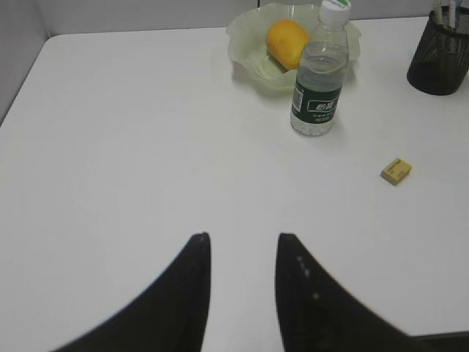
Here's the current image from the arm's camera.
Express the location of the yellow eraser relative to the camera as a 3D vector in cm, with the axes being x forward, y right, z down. [43.8, 19.8, 0.7]
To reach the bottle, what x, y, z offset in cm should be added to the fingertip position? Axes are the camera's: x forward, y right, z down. [29.7, 10.0, -14.5]
